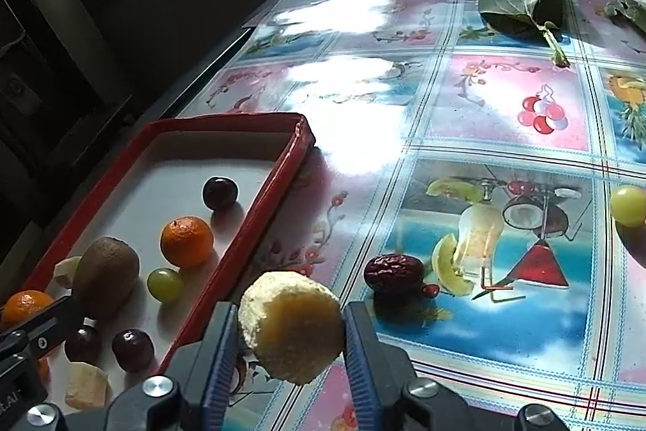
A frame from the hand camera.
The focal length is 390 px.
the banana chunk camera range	4.2 in
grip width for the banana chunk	1.3 in
